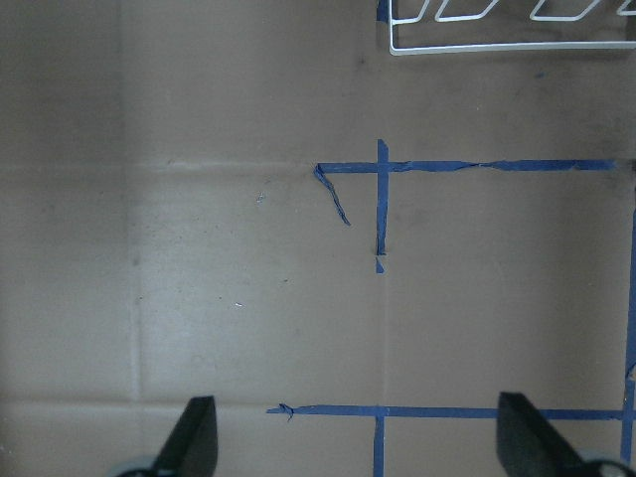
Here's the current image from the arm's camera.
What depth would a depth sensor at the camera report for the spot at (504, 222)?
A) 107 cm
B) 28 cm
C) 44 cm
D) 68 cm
C)

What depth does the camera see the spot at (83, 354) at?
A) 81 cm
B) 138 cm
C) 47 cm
C)

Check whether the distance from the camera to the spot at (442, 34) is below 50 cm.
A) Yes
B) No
A)

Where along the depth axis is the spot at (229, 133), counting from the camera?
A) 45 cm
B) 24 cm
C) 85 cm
A)

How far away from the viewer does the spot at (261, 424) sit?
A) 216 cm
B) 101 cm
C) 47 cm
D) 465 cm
C)

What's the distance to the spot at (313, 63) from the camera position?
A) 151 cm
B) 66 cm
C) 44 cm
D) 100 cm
C)

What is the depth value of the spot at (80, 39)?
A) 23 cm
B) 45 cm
B)

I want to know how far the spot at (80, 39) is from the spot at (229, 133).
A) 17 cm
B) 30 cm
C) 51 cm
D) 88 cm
A)

